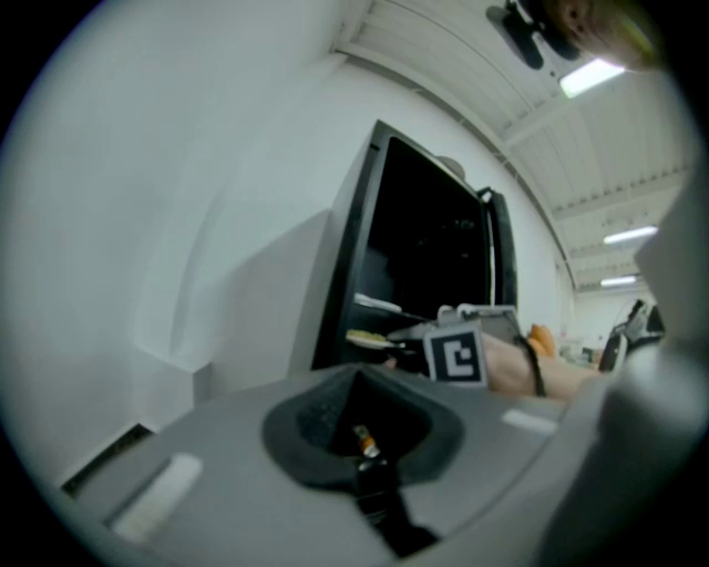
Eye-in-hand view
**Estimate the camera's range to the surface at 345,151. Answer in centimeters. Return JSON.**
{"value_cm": 63.7}

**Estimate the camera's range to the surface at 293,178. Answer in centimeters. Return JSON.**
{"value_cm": 54.9}

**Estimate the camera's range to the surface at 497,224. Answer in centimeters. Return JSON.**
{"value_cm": 33.4}

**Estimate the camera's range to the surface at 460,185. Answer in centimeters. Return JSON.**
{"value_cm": 33.9}

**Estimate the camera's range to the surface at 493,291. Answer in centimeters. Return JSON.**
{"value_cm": 32.5}

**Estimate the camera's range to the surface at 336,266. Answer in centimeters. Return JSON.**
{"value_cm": 20.4}

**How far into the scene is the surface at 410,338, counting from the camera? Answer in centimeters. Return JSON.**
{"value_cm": 23.5}

